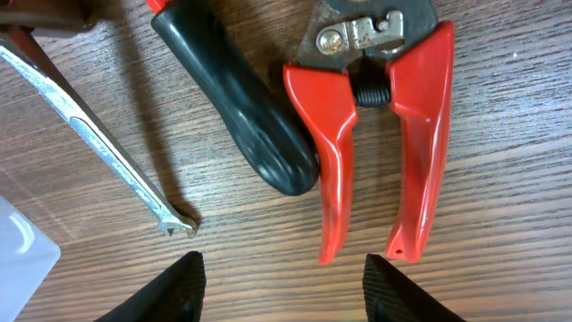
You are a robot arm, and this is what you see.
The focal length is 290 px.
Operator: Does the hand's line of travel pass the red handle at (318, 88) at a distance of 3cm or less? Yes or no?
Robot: No
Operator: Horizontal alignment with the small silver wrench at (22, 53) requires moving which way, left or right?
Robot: Left
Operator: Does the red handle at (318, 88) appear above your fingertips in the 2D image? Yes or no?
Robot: Yes
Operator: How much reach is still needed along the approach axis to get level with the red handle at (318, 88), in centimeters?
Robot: Around 2.2cm
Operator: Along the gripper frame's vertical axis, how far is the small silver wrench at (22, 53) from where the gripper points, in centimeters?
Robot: 6.5cm up
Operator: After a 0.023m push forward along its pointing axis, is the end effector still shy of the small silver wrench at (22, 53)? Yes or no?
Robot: No
